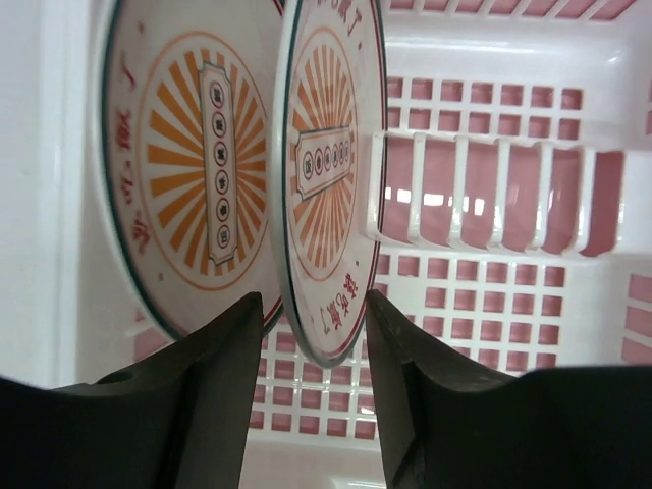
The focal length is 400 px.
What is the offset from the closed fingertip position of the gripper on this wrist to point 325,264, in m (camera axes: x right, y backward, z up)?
(0.004, -0.043, 0.011)

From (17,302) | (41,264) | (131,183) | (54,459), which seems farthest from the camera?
(17,302)

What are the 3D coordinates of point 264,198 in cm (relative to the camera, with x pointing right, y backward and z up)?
(-3.6, -22.8, 2.8)

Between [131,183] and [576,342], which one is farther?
[576,342]

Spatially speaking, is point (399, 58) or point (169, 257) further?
point (399, 58)

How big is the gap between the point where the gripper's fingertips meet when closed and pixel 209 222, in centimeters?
6.2

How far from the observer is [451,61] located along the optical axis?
264mm

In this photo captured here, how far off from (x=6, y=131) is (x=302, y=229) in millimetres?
283

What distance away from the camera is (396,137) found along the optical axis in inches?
10.52

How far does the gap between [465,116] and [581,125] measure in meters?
0.077

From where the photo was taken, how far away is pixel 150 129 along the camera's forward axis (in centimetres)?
13.7

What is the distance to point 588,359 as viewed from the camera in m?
0.268

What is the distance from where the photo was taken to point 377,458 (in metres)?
0.277

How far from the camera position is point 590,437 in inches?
1.20

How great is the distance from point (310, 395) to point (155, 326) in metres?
0.179

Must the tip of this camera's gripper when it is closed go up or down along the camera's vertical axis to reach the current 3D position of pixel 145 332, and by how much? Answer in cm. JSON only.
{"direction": "down", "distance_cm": 2.2}

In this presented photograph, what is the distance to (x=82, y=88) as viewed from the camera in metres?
0.144

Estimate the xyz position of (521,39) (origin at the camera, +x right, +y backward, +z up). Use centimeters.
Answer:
(12.4, -25.6, 13.4)

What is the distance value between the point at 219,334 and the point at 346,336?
0.108 meters

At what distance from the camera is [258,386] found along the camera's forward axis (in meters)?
0.283

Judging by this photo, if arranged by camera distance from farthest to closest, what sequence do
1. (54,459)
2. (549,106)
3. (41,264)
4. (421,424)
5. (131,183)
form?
(549,106), (41,264), (131,183), (421,424), (54,459)

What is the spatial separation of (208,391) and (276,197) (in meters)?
0.049

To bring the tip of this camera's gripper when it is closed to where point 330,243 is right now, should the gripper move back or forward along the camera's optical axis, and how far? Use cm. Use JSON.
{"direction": "forward", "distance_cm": 4.9}

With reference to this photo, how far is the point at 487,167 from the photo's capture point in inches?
8.86

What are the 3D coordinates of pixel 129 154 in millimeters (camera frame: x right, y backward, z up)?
(-62, -125, 29)

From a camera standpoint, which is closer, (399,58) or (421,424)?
(421,424)

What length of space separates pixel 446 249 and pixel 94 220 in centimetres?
20.6
